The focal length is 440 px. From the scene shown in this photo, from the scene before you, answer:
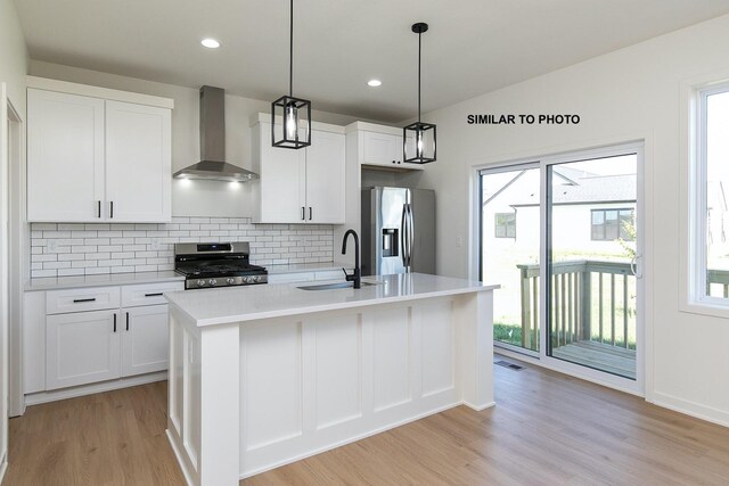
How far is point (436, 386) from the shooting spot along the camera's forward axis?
311cm

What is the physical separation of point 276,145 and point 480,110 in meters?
2.79

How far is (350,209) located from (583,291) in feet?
8.27

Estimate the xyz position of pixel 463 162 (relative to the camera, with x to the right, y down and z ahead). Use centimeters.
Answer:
(108, -89, 482)

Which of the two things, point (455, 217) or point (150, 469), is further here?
point (455, 217)

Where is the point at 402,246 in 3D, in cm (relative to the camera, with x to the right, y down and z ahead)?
(42, 4, 487)

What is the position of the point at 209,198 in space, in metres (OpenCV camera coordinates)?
(-1.60, -0.46, 4.52)

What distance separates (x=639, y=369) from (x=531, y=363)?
987 millimetres

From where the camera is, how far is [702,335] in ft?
10.0

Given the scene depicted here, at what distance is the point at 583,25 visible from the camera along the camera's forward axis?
3.09m

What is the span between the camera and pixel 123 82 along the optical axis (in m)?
4.06

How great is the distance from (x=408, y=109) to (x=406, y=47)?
5.71ft

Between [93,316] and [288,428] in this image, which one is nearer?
[288,428]

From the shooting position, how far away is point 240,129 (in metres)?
4.68

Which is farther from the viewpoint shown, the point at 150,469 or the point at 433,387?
the point at 433,387

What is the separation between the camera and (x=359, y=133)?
488cm

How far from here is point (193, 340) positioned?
2.18 meters

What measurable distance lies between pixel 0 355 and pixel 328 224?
3.45 m

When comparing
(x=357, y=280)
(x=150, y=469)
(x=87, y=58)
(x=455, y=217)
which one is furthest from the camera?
(x=455, y=217)

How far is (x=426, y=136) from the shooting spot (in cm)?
451

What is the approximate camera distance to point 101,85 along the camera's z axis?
3951mm

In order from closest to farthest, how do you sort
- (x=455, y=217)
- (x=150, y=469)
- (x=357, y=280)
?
1. (x=150, y=469)
2. (x=357, y=280)
3. (x=455, y=217)

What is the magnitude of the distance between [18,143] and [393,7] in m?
2.85
